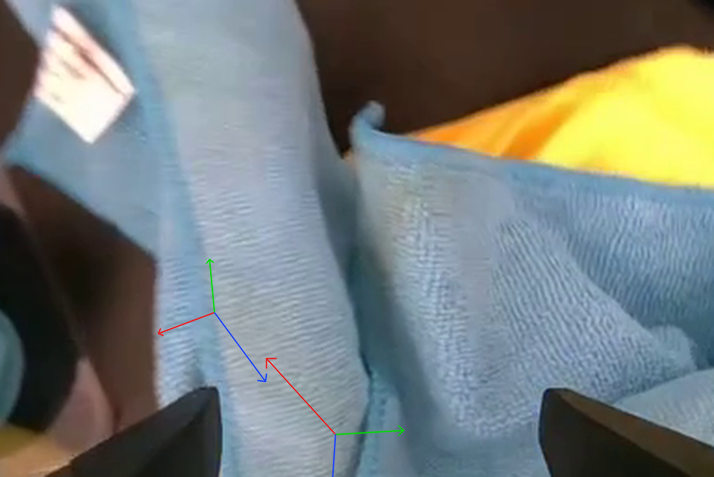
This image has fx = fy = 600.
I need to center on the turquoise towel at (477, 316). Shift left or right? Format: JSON {"value": "right"}
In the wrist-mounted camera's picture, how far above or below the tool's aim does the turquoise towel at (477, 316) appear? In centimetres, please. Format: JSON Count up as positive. {"up_cm": 0.5}
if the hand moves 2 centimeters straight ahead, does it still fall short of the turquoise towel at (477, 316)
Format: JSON {"value": true}
